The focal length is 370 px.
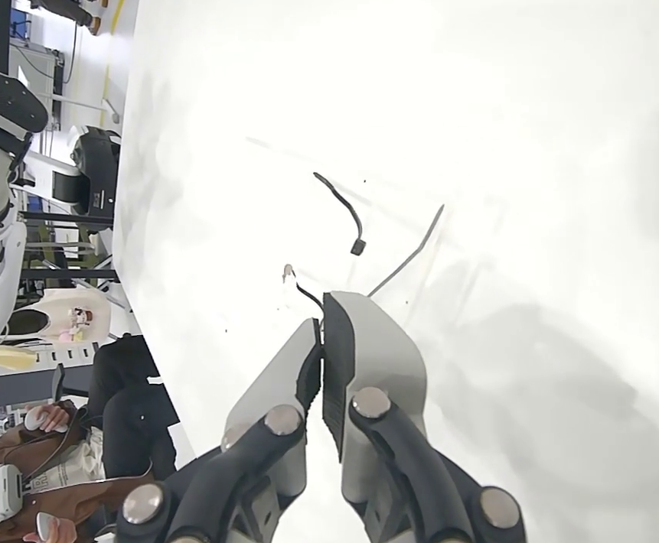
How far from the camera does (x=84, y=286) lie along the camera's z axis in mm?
1822

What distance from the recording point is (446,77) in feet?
0.485

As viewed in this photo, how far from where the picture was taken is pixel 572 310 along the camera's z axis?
114 millimetres

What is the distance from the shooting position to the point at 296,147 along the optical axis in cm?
22.2

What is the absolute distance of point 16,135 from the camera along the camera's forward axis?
1.071 feet

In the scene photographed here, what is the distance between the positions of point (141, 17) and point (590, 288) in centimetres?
52.9

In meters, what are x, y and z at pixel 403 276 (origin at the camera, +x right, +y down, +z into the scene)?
(0.032, 0.004, 0.165)

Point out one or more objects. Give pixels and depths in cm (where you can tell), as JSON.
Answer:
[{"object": "short black strand", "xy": [307, 294]}, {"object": "thin black zip tie", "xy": [359, 248]}, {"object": "pale thin strip", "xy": [409, 254], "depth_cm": 16.3}]

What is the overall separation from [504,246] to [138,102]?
1.524 ft

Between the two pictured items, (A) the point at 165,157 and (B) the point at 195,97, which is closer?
(B) the point at 195,97

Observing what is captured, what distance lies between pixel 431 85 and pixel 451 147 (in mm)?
29

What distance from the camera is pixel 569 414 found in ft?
0.375

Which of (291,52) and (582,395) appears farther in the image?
(291,52)

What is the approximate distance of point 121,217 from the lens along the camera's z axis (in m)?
0.514

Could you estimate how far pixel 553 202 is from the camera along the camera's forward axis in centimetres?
11.9

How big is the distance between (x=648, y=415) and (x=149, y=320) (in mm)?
460

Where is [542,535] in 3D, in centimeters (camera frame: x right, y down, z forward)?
(7.4, 9.3, 11.9)

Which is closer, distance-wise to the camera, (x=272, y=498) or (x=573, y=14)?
(x=272, y=498)
